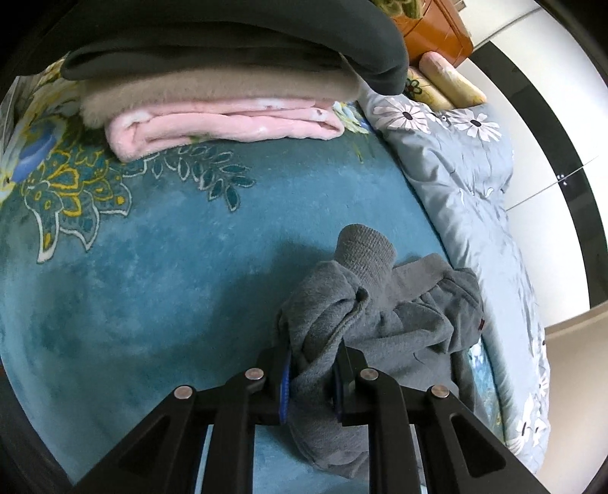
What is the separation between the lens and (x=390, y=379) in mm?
73

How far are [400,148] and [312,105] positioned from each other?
22.5 cm

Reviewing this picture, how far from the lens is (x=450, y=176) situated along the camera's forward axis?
39.6 centimetres

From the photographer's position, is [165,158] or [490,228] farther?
[490,228]

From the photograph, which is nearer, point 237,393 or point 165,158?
point 237,393

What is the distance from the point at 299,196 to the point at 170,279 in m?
0.147

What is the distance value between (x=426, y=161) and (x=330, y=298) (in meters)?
0.393

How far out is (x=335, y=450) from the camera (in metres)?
0.098

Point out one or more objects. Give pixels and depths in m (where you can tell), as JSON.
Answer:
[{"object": "grey garment", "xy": [384, 304]}, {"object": "bed", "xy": [151, 266], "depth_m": 0.132}]

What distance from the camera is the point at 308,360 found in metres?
0.103

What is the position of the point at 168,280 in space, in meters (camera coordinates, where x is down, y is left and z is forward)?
(0.009, 0.093, 0.136)

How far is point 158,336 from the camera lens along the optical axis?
0.394 feet

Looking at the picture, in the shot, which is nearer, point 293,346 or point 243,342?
point 293,346

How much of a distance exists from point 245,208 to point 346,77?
7.83 inches

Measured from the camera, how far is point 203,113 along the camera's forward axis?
6.40 inches

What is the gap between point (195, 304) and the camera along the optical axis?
141mm

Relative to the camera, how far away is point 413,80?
0.748 metres

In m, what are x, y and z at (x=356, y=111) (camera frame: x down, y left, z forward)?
(-0.334, -0.105, 0.415)
